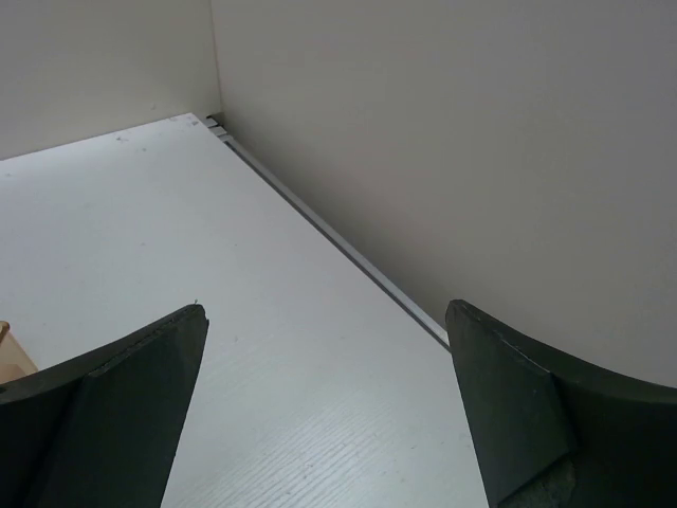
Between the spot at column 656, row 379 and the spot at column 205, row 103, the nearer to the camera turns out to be the spot at column 656, row 379.
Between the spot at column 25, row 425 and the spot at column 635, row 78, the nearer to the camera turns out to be the spot at column 25, row 425.
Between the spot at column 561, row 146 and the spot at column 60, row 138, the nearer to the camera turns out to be the spot at column 561, row 146.
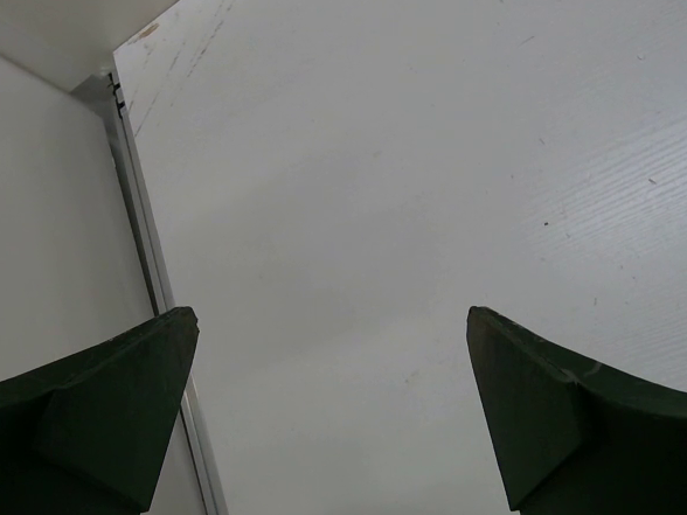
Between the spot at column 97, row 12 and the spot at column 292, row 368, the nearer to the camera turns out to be the spot at column 292, row 368.
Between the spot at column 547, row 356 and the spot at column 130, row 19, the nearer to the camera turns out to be the spot at column 547, row 356.
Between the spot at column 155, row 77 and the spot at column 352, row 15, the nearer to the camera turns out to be the spot at column 352, row 15.
